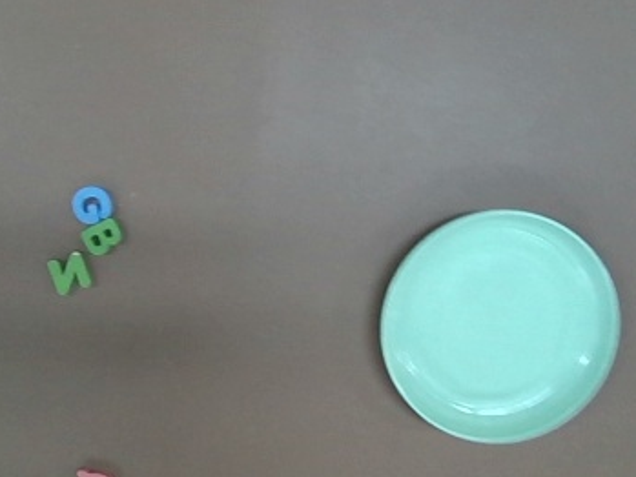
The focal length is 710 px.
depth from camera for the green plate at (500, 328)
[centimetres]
61.3 centimetres.
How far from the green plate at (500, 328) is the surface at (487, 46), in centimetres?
23.8 centimetres.
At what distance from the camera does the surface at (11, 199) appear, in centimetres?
58.2 centimetres.
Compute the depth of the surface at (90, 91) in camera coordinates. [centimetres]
57.6 centimetres.
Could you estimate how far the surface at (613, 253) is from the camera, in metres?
0.614 metres.
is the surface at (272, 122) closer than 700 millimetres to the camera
Yes.
